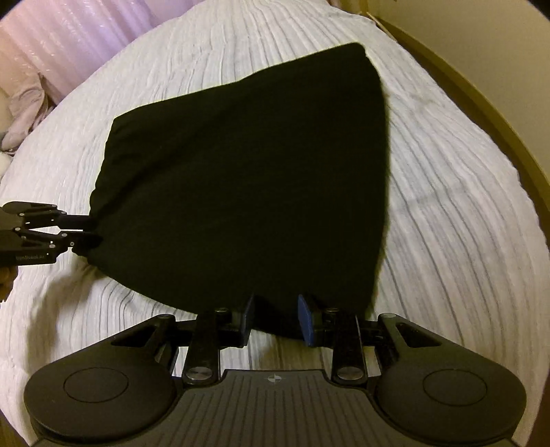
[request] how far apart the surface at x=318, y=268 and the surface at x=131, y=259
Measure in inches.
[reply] 6.3 inches
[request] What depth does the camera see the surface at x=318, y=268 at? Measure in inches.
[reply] 6.1 inches
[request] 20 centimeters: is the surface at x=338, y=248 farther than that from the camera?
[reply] nope
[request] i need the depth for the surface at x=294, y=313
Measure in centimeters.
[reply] 14.6 centimeters
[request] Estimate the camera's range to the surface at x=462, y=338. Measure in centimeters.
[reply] 11.4 centimeters
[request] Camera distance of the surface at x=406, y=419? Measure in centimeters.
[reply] 3.7 centimeters
